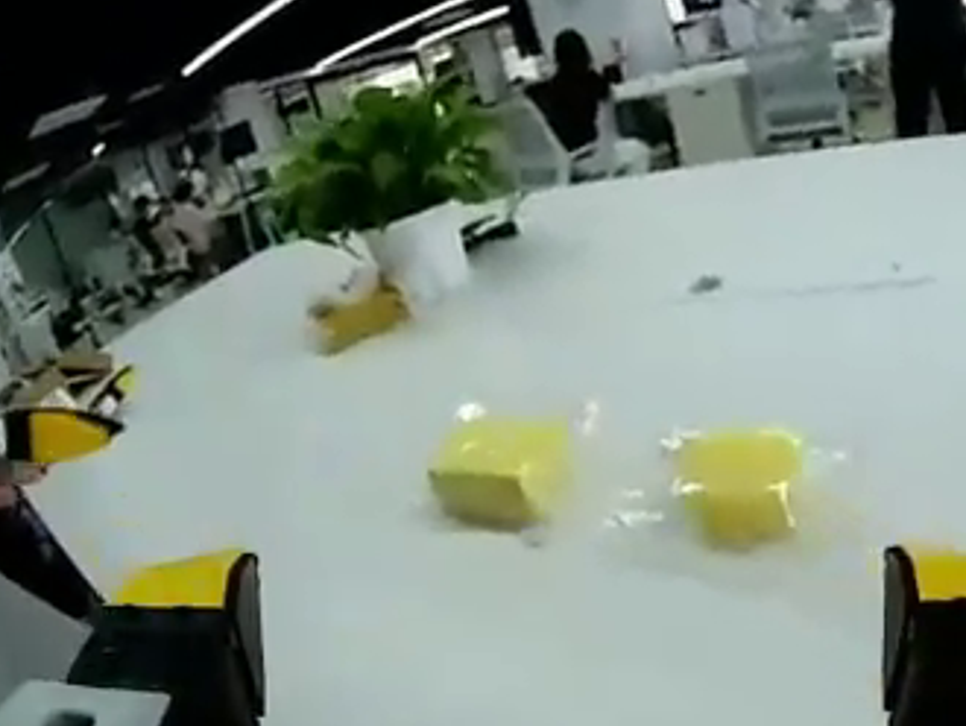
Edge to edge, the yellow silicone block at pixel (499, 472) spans 9.6 cm.
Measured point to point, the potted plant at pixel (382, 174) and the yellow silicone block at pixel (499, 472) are 51.7 cm apart.
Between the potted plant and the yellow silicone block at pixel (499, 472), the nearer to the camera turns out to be the yellow silicone block.
